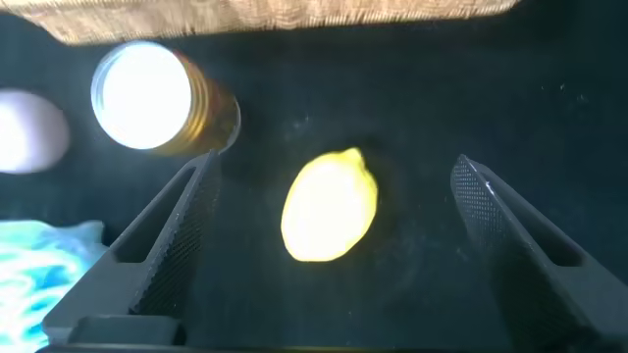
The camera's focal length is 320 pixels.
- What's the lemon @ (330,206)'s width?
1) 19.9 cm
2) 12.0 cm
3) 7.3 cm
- 3
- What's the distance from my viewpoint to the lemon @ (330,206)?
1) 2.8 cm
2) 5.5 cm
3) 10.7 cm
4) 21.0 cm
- 4
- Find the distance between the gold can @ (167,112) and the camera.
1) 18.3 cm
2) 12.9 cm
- 1
